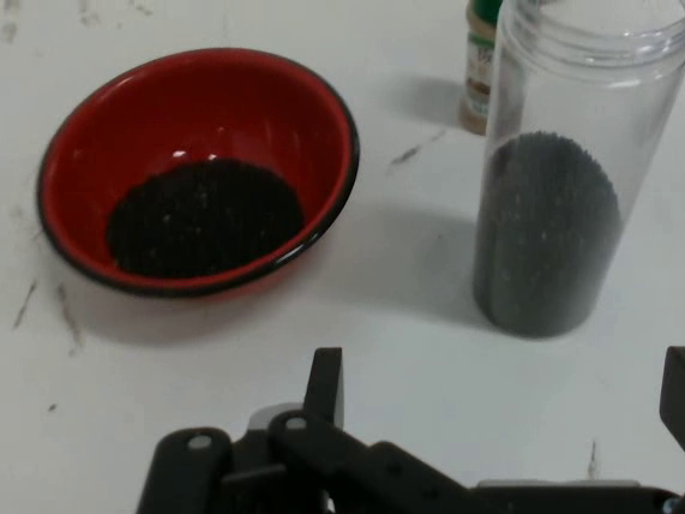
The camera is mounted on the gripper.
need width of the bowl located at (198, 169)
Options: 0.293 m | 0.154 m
0.154 m
